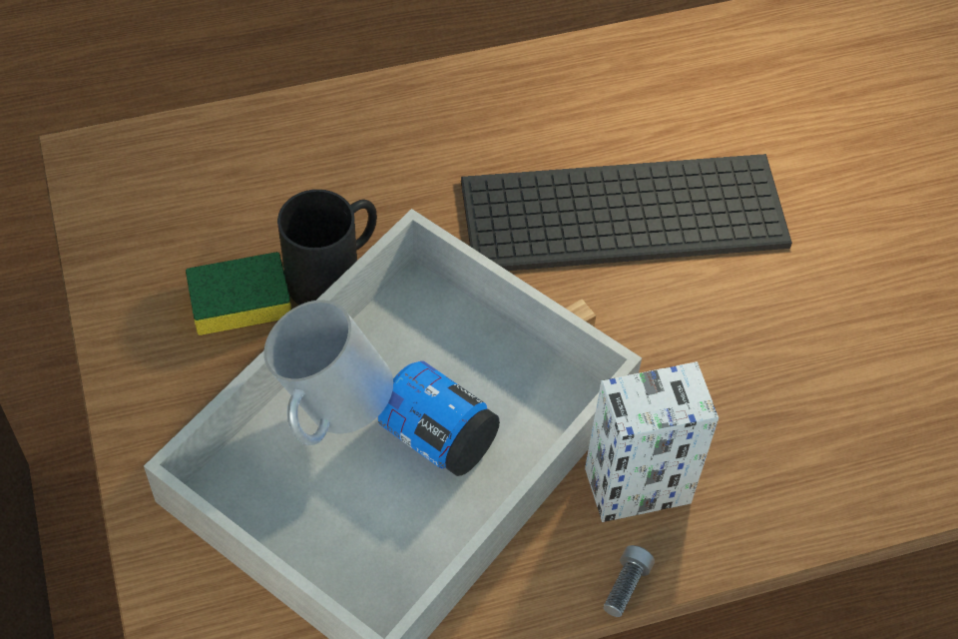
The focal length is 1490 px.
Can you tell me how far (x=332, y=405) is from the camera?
4.652ft

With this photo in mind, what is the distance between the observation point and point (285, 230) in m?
1.574

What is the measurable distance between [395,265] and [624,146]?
32.8 cm

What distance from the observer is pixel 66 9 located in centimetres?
287.6

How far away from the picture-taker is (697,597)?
1437mm

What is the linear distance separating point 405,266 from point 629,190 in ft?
0.891

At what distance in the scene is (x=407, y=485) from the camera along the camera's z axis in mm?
1492

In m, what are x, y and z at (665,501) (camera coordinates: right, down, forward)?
(0.184, 0.180, 1.474)

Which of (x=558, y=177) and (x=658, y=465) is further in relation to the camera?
(x=558, y=177)

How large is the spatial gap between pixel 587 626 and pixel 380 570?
205 mm

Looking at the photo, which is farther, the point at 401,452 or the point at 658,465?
the point at 401,452

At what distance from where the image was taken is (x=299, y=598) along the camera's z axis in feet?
4.511

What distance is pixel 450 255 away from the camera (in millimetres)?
1587

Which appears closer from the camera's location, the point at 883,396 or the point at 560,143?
the point at 883,396

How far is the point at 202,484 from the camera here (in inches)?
58.52

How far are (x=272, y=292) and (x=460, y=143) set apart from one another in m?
0.314

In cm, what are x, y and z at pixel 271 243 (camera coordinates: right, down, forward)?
(-23.1, -8.5, 165.9)
